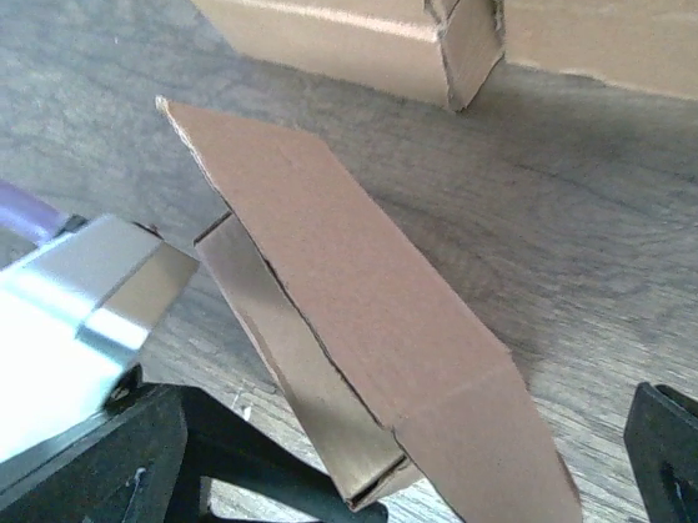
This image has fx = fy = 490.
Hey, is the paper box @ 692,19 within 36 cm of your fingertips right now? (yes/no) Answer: yes
